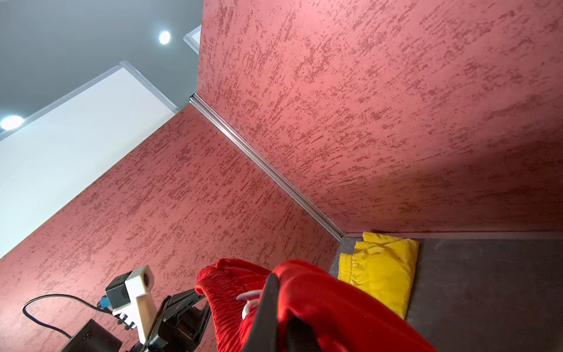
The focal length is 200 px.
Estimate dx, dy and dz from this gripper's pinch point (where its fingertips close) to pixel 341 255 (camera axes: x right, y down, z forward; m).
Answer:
(0.253, 0.262, 0.690)

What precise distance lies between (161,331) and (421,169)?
624 mm

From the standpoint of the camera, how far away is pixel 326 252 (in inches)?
39.24

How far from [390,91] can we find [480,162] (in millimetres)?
246

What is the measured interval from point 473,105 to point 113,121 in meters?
1.080

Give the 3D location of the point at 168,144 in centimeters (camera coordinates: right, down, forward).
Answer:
(-44.7, -10.4, 80.1)

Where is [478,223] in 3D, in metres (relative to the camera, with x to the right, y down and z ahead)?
(0.553, 0.134, 0.542)

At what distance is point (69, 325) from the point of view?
0.575 metres

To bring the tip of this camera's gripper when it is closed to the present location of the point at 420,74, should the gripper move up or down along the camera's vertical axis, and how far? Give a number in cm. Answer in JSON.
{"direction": "up", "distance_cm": 22.2}

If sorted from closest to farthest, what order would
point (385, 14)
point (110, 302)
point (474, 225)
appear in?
point (110, 302) → point (385, 14) → point (474, 225)

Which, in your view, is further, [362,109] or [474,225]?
[474,225]

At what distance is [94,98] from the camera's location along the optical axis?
753mm

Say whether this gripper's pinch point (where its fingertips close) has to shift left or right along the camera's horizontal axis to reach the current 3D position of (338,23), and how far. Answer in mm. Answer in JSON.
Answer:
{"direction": "right", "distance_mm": 118}

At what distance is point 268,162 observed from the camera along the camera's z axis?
3.083 feet

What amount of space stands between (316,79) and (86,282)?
877 millimetres

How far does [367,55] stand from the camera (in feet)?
1.304

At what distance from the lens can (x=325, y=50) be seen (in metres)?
0.431

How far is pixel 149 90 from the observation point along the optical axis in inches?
33.33

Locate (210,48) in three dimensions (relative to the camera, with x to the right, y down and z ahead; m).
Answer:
(-0.211, -0.359, 0.616)

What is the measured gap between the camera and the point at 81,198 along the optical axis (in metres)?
0.650

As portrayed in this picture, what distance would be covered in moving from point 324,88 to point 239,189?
551 mm

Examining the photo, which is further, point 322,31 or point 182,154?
point 182,154

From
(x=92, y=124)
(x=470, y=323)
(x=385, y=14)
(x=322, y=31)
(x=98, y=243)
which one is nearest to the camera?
(x=385, y=14)

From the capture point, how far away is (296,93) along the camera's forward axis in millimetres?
558

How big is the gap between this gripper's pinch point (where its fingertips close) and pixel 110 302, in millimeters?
300

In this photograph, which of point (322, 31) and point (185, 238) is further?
point (185, 238)

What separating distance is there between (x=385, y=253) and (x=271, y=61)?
0.675 meters
